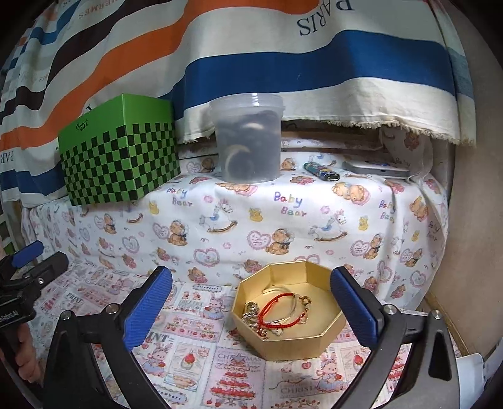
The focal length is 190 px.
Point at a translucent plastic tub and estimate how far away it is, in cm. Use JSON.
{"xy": [247, 121], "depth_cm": 19.4}
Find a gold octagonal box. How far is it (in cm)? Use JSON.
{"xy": [304, 341], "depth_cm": 12.8}
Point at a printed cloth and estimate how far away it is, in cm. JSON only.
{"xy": [348, 63], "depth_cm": 14.2}
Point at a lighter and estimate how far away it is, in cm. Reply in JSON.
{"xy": [325, 173], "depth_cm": 21.1}
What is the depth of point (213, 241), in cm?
23.7
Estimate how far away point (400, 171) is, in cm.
20.8
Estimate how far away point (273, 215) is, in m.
0.21
